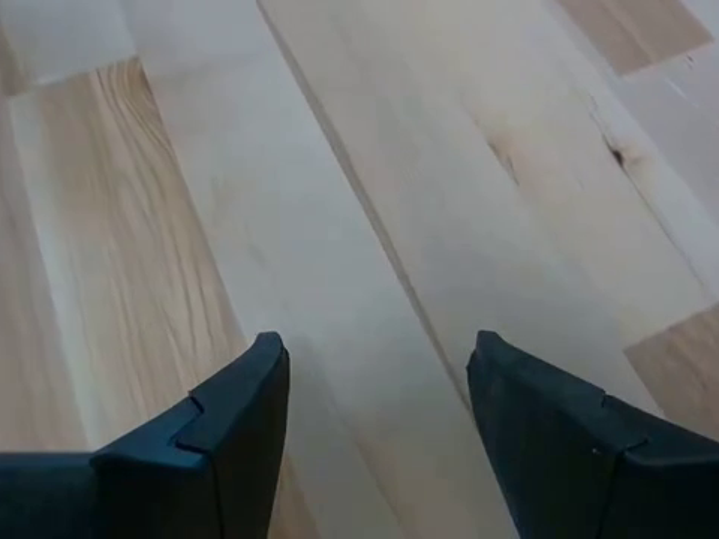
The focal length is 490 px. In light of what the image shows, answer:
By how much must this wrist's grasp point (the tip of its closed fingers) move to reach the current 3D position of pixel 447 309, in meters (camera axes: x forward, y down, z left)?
(0.019, -0.010, -0.019)

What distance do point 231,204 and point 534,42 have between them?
11.4 centimetres

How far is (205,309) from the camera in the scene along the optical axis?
4.94 inches

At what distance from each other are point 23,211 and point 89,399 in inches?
2.36

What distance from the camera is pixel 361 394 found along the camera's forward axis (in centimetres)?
11.9

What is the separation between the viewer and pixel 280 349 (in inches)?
3.77

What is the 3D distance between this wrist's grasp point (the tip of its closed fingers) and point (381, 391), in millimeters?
14

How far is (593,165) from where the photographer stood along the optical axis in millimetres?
148

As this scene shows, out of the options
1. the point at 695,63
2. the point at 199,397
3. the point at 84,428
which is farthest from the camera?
the point at 695,63

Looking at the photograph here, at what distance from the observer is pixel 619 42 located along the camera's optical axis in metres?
0.166

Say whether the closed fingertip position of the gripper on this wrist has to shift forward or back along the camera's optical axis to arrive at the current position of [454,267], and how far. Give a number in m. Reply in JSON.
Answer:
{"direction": "forward", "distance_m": 0.024}

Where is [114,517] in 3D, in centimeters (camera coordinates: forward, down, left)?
(3.6, 1.9, 1.9)

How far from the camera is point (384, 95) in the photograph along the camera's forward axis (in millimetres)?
154

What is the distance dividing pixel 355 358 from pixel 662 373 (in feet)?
0.253

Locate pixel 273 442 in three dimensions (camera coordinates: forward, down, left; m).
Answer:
(0.087, 0.031, 0.016)

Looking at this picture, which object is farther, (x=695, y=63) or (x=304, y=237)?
(x=695, y=63)

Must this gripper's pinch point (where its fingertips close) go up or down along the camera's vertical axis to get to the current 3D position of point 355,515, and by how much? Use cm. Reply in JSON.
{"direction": "down", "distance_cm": 3.6}

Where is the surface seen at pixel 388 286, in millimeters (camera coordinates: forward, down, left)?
(130, 5, -8)

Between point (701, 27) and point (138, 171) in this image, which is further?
point (701, 27)

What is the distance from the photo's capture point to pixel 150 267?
12.9 centimetres

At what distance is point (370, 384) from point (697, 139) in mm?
125

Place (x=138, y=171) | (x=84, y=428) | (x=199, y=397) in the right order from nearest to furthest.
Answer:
(x=199, y=397)
(x=84, y=428)
(x=138, y=171)

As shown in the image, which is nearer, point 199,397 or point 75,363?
point 199,397

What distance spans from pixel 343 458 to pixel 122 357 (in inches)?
2.41

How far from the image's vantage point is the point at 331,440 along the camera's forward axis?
4.52 inches

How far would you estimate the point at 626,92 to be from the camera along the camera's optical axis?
159 mm

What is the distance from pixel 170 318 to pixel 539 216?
10.6 centimetres
